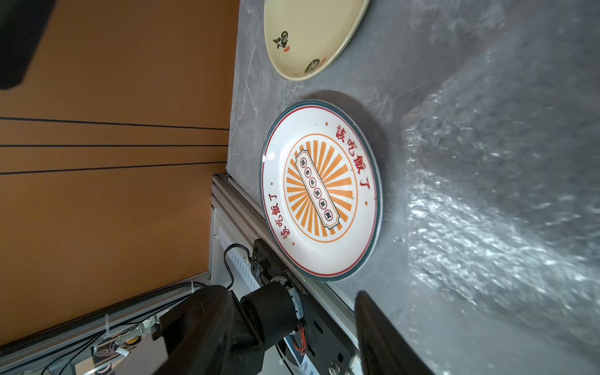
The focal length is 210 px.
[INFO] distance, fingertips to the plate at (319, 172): 15.1 cm
